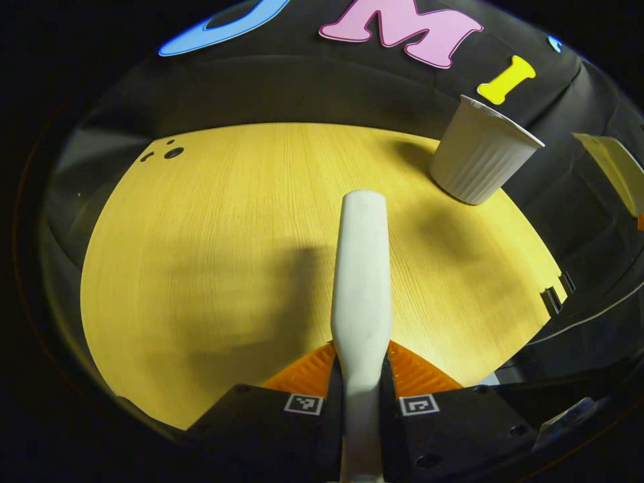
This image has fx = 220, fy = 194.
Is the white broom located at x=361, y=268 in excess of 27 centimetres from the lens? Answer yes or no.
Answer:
No
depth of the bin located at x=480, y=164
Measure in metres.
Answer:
About 0.300 metres
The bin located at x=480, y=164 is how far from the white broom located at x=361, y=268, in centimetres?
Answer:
About 37.5 centimetres
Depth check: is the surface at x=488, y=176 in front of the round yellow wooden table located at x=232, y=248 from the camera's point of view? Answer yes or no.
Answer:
No
